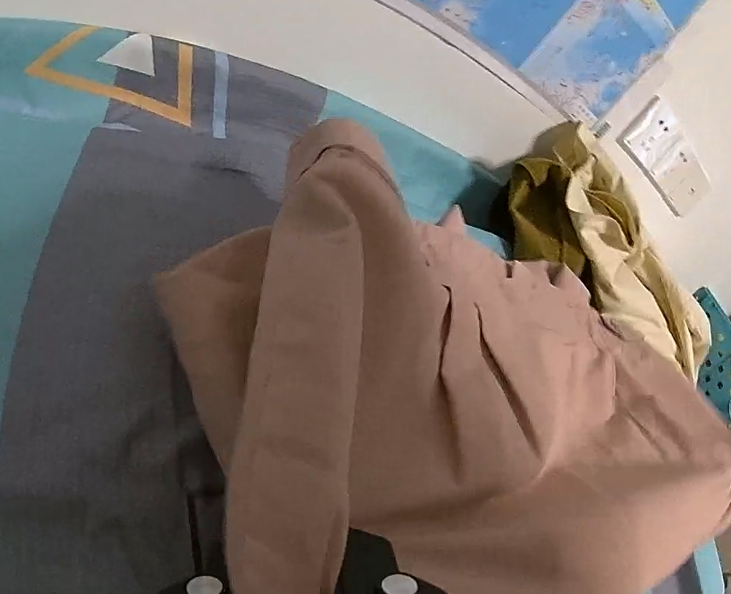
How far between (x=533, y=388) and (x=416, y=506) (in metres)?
0.09

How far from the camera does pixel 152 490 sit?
12.5 centimetres

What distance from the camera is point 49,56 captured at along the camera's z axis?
240 mm

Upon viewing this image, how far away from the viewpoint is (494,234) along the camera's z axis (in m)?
0.47

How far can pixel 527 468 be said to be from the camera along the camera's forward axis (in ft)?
0.56

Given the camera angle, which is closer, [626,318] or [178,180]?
[178,180]

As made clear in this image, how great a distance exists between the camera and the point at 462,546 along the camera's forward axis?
14.4 centimetres

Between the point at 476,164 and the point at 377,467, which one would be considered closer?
the point at 377,467

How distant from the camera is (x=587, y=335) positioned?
0.32 m

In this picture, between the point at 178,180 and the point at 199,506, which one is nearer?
the point at 199,506

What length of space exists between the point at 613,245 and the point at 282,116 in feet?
1.05

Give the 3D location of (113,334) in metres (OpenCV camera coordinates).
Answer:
(-0.097, 0.012, 0.155)

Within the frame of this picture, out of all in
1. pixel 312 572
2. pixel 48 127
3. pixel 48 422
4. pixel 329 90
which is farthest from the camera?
pixel 329 90

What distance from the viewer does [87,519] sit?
10.6 cm

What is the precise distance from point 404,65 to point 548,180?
0.17 metres

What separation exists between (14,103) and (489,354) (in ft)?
1.20

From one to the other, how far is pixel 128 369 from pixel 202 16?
28.2 centimetres

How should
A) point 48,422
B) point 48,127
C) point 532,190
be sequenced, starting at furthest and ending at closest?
point 532,190, point 48,127, point 48,422

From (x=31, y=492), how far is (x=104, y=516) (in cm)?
2.6

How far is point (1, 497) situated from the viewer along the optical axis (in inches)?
3.66

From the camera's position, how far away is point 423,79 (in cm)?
37.7

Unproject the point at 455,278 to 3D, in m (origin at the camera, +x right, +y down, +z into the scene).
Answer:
(0.050, -0.012, 0.248)

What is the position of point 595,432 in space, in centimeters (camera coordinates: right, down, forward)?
(13.8, 7.1, 23.3)
